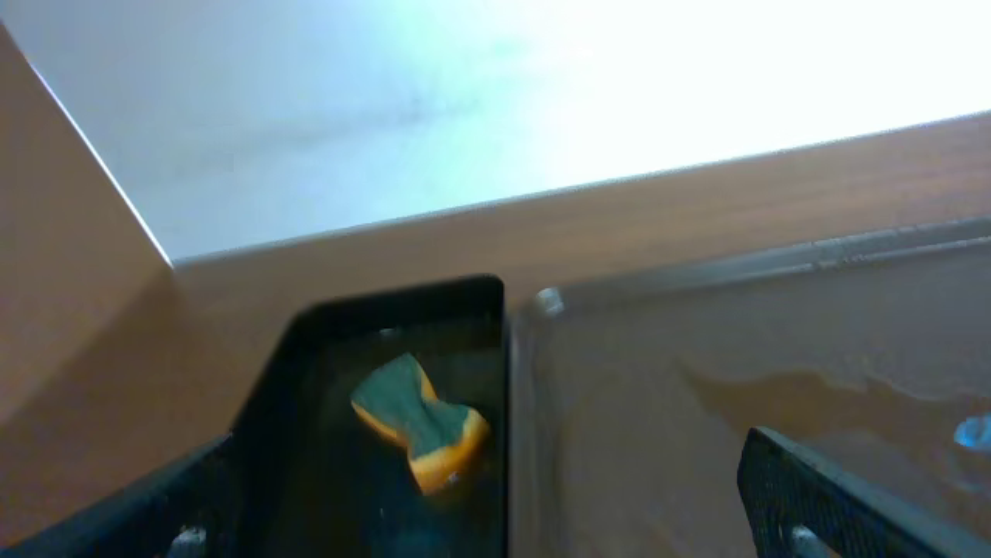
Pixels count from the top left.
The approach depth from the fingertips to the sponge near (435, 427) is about 174 millimetres.
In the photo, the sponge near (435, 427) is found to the left of the gripper.
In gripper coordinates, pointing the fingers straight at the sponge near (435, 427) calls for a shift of 39 millimetres to the left and 151 millimetres down.
